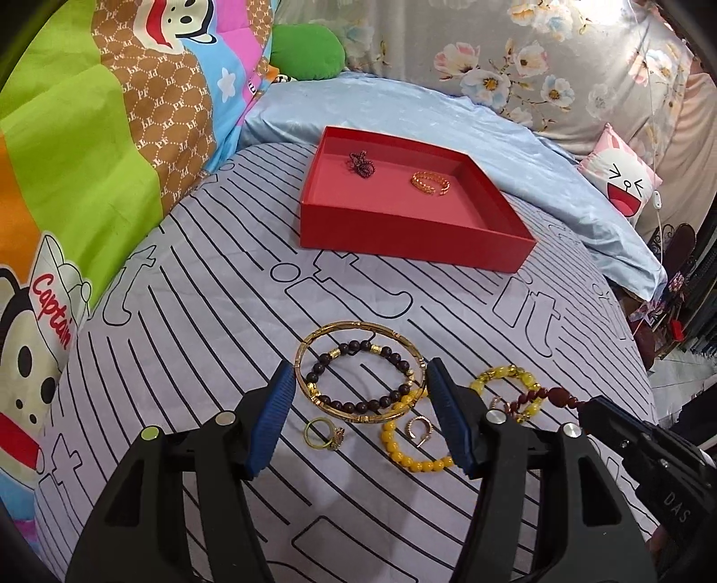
The range from the camera to point (408, 280) is 246 mm.
Out of point (413, 141) and point (307, 281), the one further from the camera is point (413, 141).
Point (558, 180) has a depth from the camera of 556 mm.
The range from the camera to point (329, 376) is 178 mm.
Of point (525, 320) and point (301, 309), the one in front from the camera's view is point (301, 309).
